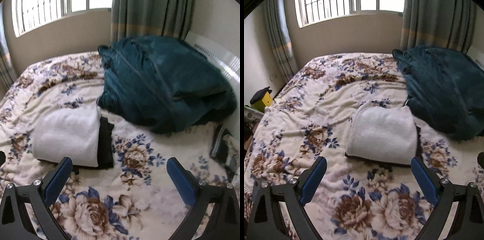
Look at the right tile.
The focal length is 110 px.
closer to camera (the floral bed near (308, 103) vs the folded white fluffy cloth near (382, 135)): the folded white fluffy cloth
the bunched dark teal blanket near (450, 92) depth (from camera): 456 mm
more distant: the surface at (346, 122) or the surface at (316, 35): the surface at (316, 35)
